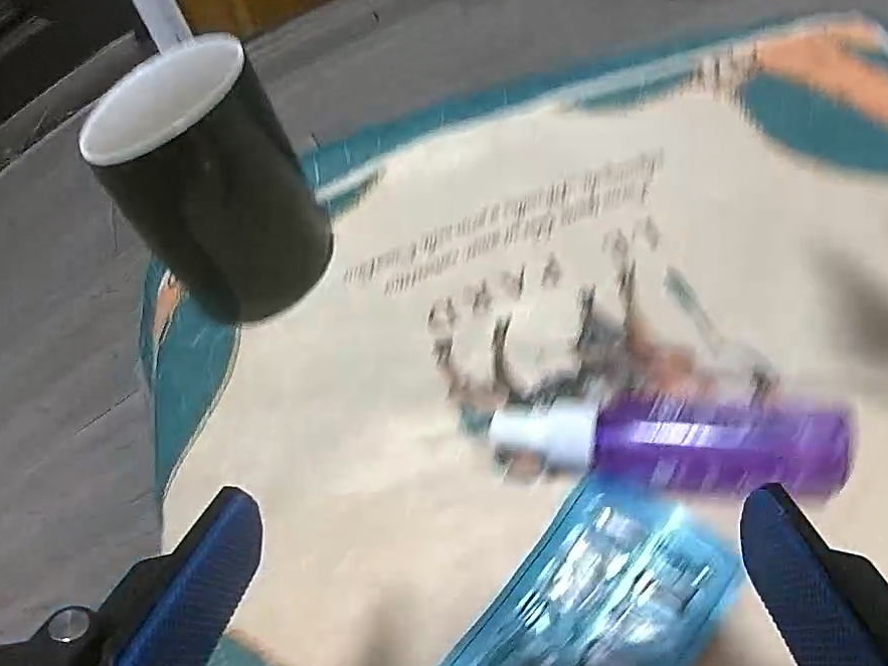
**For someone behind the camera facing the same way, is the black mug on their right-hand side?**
no

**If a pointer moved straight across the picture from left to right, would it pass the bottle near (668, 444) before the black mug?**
no

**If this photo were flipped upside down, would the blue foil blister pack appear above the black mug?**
yes

